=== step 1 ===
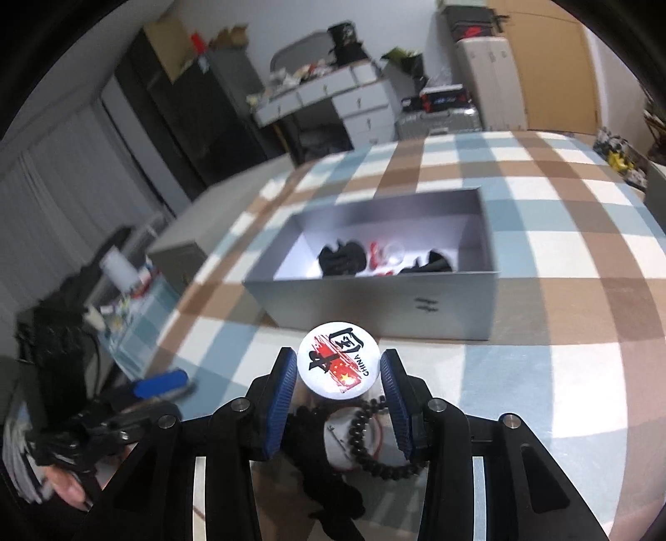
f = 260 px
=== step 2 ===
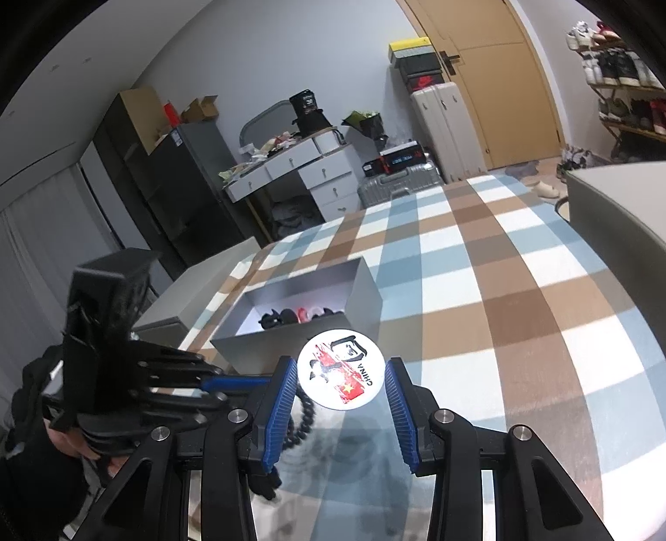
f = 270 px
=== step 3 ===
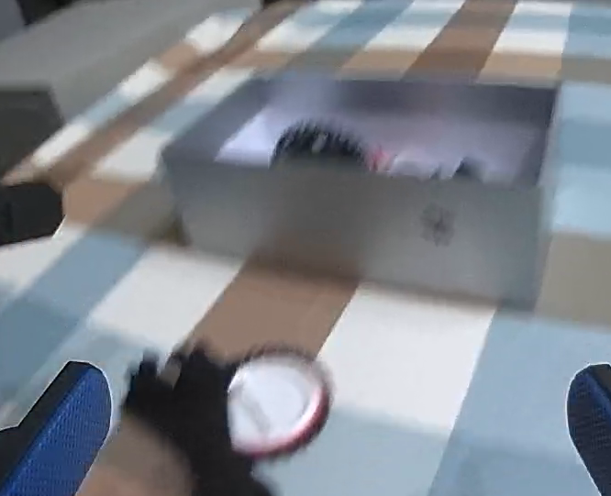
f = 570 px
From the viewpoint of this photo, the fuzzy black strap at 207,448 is 18cm away.
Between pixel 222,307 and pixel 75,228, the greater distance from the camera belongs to pixel 75,228.
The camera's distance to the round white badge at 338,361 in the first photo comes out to 13cm.
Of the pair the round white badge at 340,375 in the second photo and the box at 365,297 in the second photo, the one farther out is the box.
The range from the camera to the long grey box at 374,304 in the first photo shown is 16cm.
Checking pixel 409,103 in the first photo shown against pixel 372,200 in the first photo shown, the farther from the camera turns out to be pixel 409,103 in the first photo shown.
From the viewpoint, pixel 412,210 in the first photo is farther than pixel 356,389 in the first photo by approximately 9cm.
